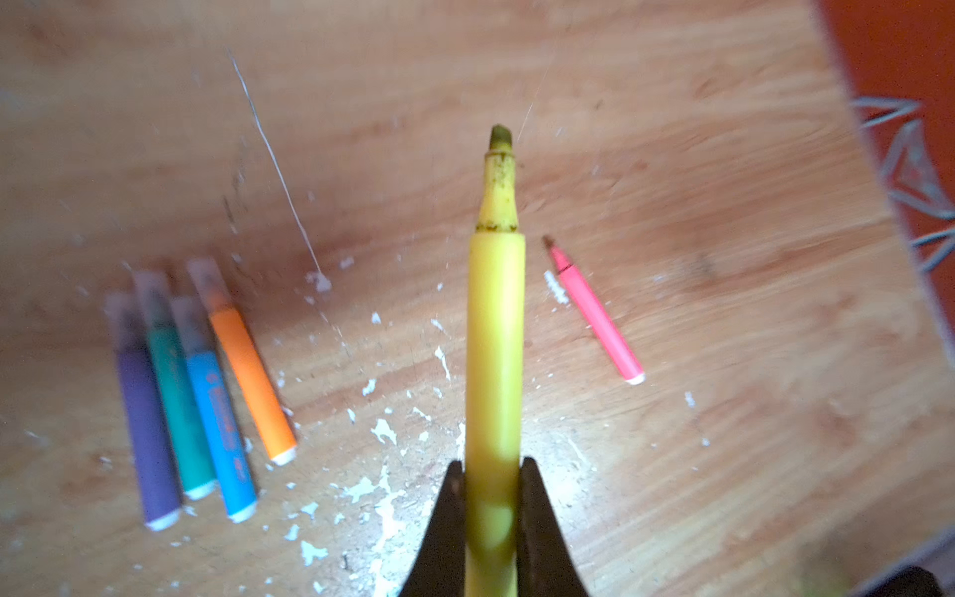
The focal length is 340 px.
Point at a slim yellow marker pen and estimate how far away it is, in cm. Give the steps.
Location: (499, 247)
Endpoints: (466, 360), (522, 361)
Size in pixels = √((522 − 466)² + (361 − 360)²) = 56 px
True size ≈ 1.4 cm
Depth = focal length × true size ÷ size in pixels = 340 × 1.4 ÷ 56 = 8.5 cm
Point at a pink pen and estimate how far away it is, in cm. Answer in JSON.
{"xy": [572, 278], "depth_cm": 25.8}
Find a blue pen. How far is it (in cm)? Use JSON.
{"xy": [227, 448], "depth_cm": 20.3}
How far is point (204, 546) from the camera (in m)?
0.20
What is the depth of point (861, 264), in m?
0.33
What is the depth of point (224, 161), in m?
0.24
